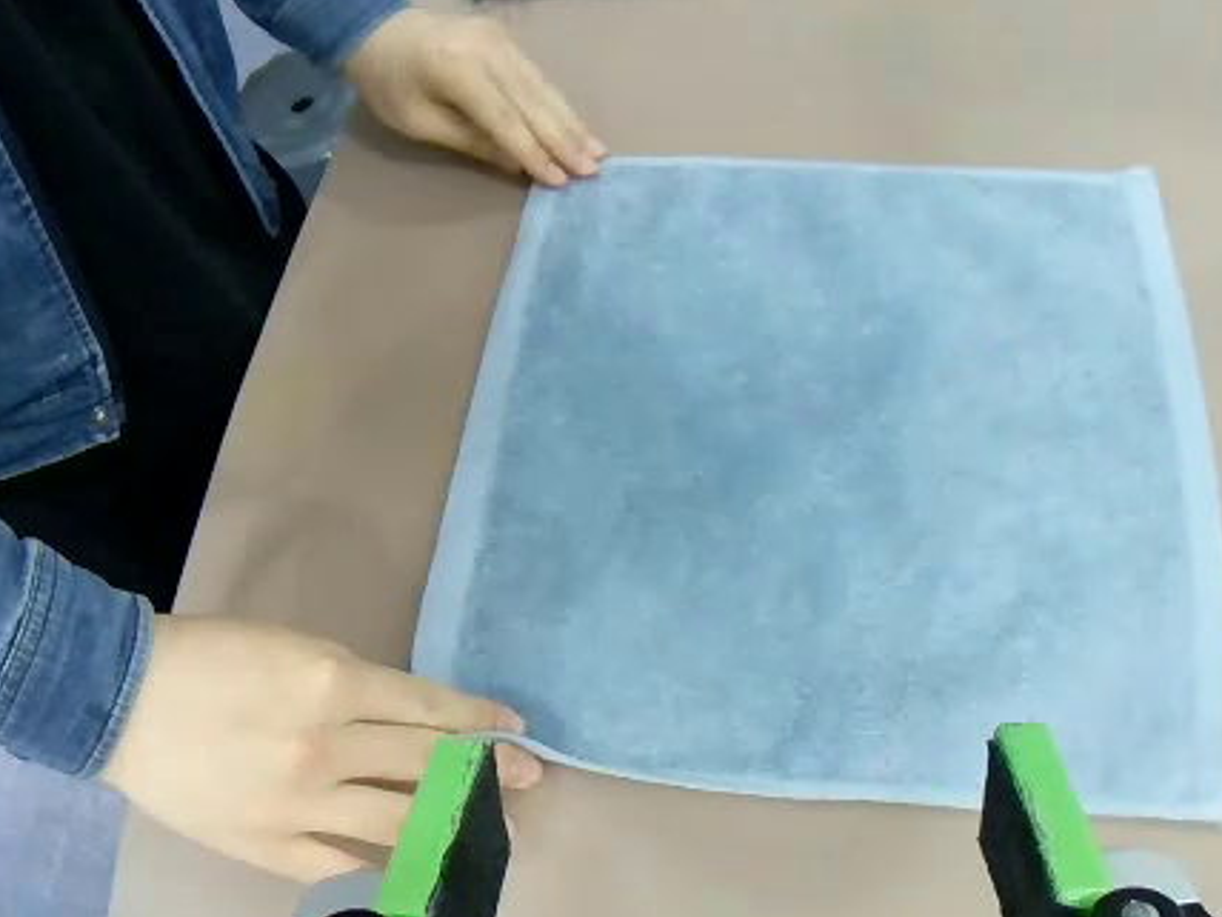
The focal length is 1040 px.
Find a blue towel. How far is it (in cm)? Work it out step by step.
Location: (835, 475)
Endpoints: (451, 475), (1216, 497)
Span in pixels = sqrt((1216 - 451)**2 + (497 - 475)**2) = 765 px
Real span ~ 35.3 cm
Distance = focal length * real span / span in pixels = 1040 * 35.3 / 765 = 48.0 cm
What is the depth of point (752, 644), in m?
0.42
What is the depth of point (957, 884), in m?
0.37
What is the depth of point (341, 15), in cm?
52.4
